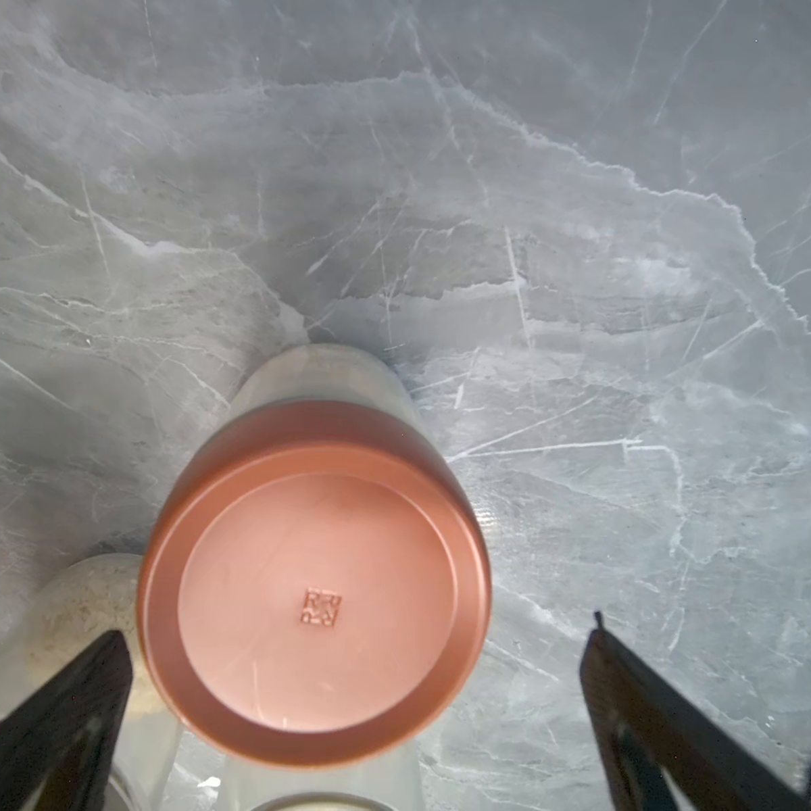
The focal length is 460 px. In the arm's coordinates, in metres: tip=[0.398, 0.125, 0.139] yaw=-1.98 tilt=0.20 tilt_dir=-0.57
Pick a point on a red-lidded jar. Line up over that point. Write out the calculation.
Red-lidded jar: at (316, 597)
Spot straight below the gripper: (356, 610)
Offset right in the image ~ -0.009 m
Offset up in the image ~ 0.004 m
Image right, in the arm's axes = (cos(yaw), sin(yaw)) = (cos(-1.98), sin(-1.98)) = (-0.398, -0.917)
Image up, in the arm's axes = (-sin(yaw), cos(yaw)) = (0.917, -0.398)
Move = offset right * image right + offset up * image up = -0.009 * (-0.398, -0.917) + 0.004 * (0.917, -0.398) = (0.007, 0.007) m
Goal = tip + move = (0.398, 0.125) + (0.007, 0.007) = (0.405, 0.132) m
Length of the move = sqrt(0.007**2 + 0.007**2) = 0.010 m
Lined up before the move (within 0.02 m)? 0.010 < 0.02, so yes
